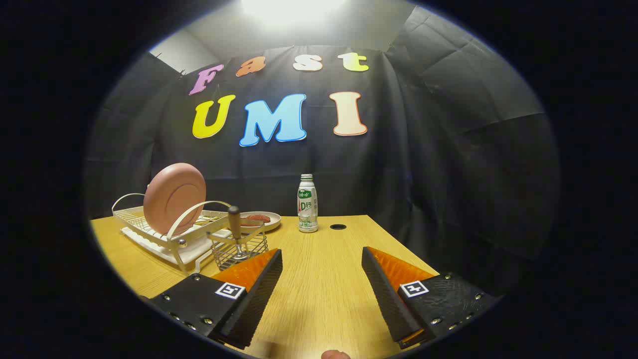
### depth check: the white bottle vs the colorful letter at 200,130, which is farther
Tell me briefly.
The colorful letter is the farther one.

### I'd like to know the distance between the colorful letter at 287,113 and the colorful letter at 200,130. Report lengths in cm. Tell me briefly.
They're about 56.0 cm apart.

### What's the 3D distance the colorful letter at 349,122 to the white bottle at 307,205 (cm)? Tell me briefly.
I get 49.5 cm.

